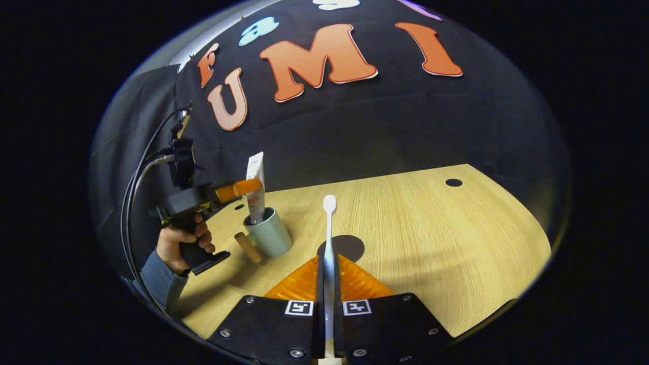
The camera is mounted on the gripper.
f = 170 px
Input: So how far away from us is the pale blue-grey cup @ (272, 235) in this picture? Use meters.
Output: Approximately 0.28 meters.
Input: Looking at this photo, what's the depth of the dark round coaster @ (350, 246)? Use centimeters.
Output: I'd estimate 28 centimeters.
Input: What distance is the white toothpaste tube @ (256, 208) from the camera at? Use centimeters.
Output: Depth: 28 centimeters.
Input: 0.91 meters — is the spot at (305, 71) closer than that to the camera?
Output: Yes.
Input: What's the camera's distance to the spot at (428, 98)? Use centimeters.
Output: Looks like 36 centimeters.
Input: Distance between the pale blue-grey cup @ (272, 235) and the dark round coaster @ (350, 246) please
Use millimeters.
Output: Straight line: 146 millimeters.
